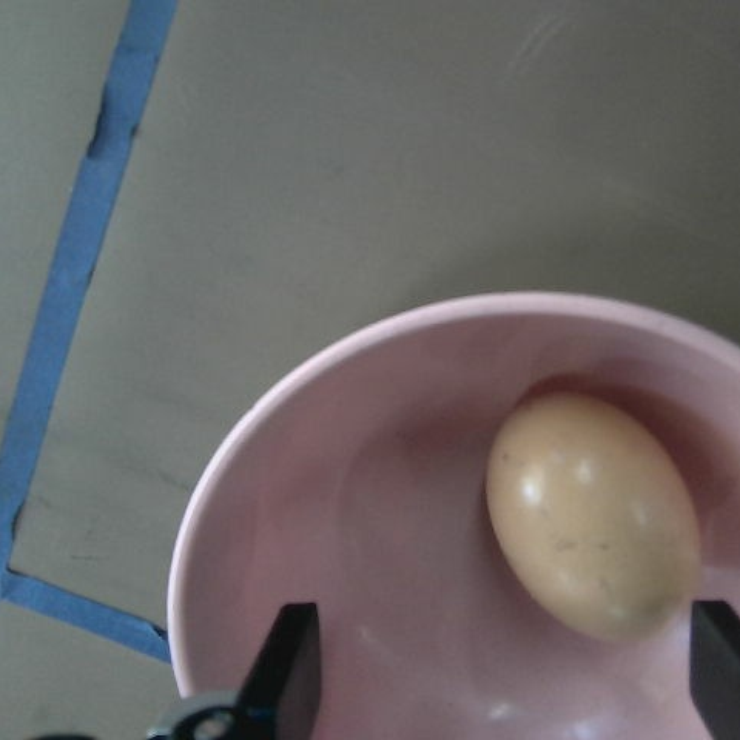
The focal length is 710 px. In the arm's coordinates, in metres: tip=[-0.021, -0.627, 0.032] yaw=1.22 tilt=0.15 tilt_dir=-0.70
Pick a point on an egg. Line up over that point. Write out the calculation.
Egg: at (588, 497)
Going straight down, the gripper lands at: (499, 581)
Gap right in the picture ≈ 0.019 m
Gap up in the picture ≈ 0.033 m
Picture right, in the arm's axes = (cos(yaw), sin(yaw)) = (cos(1.22), sin(1.22)) = (0.344, 0.939)
Picture up, in the arm's axes = (-sin(yaw), cos(yaw)) = (-0.939, 0.344)
Move = gap right × picture right + gap up × picture up = 0.019 × (0.344, 0.939) + 0.033 × (-0.939, 0.344) = (-0.024, 0.029) m
New position = tip + move = (-0.021, -0.627) + (-0.024, 0.029) = (-0.045, -0.598) m
Distance to move = √((-0.024)² + 0.029²) = 0.038 m
Lined up before the move (within 0.02 m)? 0.038 ≥ 0.02, so no
